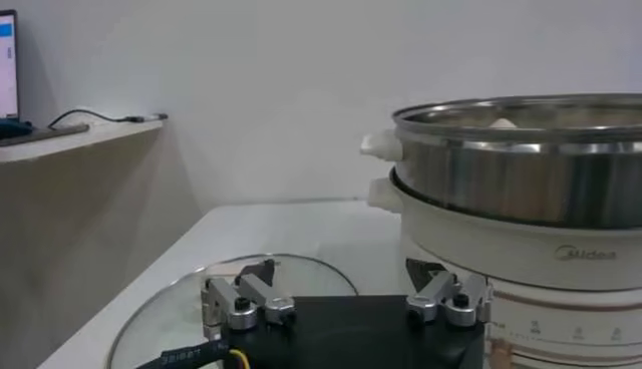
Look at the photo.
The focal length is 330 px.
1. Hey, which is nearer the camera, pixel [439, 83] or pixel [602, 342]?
Pixel [602, 342]
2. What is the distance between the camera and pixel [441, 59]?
25.5 inches
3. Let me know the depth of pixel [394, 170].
15.6 inches
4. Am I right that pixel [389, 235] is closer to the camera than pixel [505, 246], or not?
No
